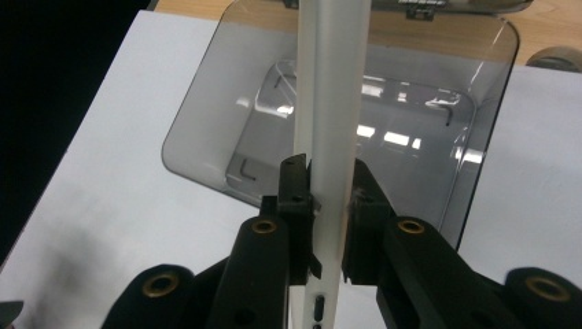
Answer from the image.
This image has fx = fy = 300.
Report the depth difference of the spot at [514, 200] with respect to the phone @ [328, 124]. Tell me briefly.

The spot at [514, 200] sits 172 mm further back.

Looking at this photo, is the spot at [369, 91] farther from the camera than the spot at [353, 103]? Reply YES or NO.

YES.

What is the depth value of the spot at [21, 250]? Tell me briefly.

Maybe 420 mm.

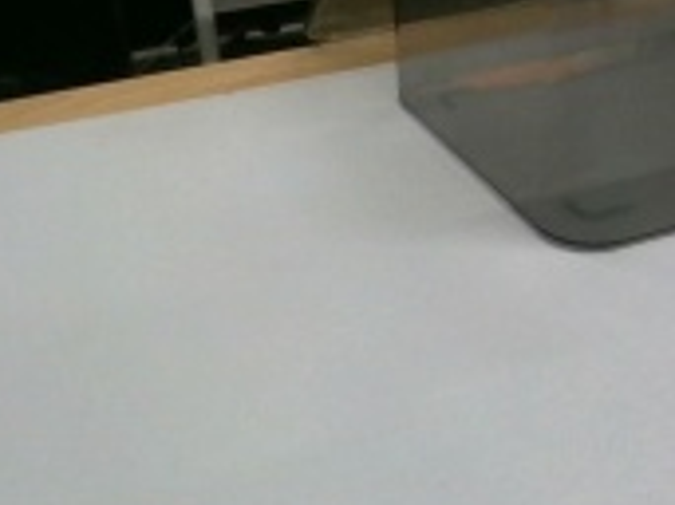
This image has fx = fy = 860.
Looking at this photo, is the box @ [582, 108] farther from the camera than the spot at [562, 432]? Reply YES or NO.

YES.

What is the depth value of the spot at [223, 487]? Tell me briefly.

Maybe 226 mm.

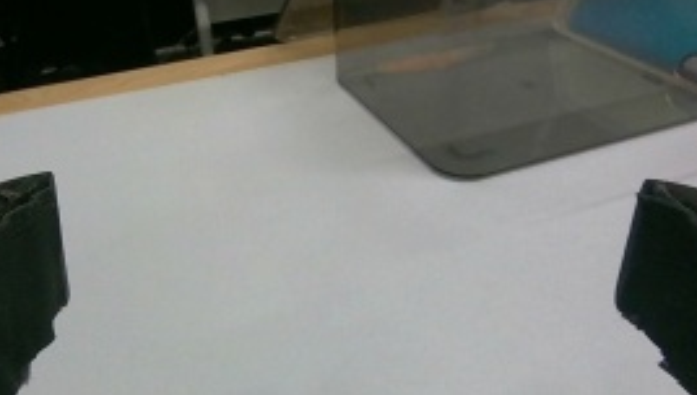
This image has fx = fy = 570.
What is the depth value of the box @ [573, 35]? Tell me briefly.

Maybe 279 mm.

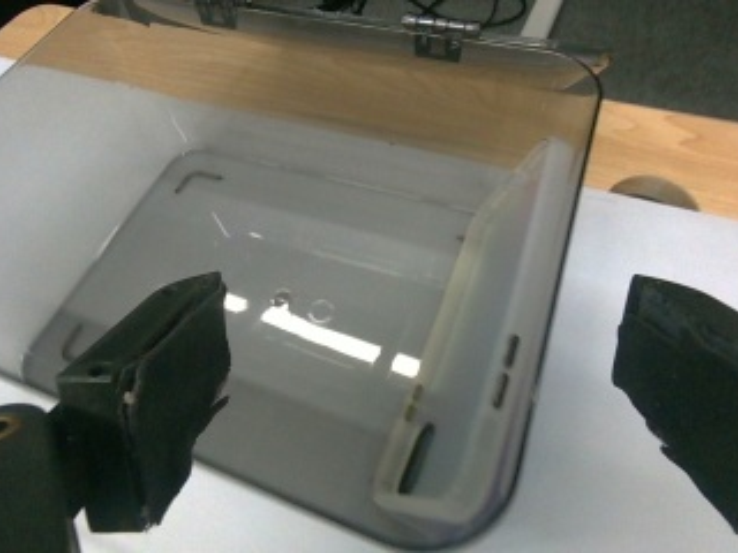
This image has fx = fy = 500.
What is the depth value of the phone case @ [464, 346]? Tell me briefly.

Maybe 229 mm.

